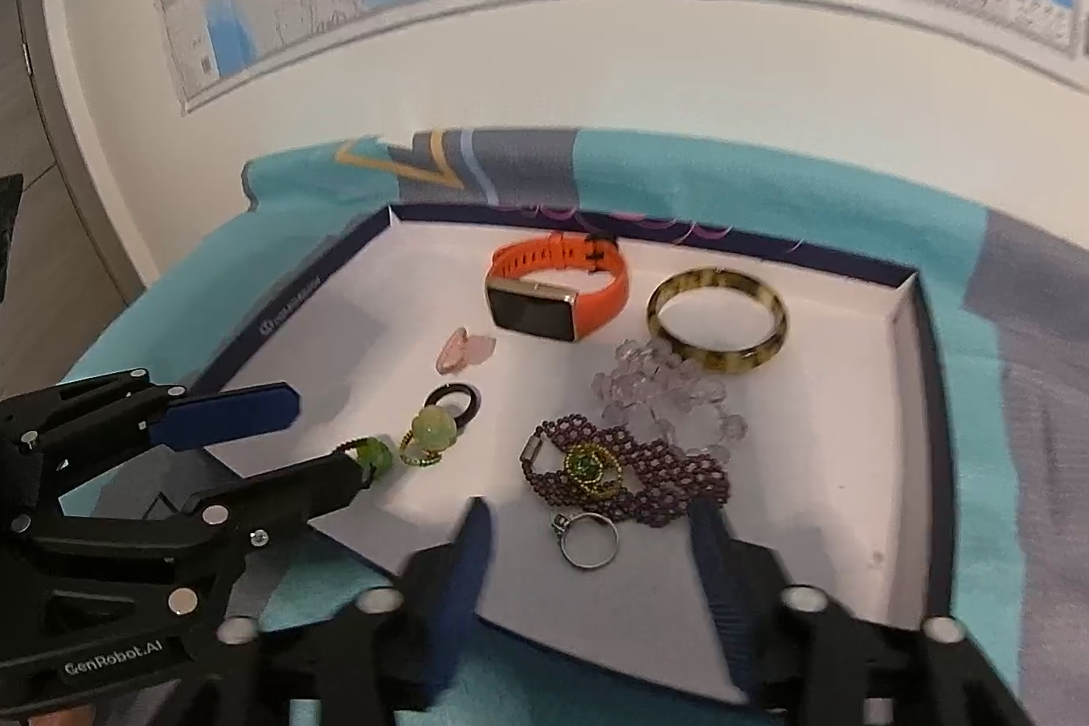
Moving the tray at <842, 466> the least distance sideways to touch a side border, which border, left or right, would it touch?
right
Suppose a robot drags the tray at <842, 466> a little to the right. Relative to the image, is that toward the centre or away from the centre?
away from the centre
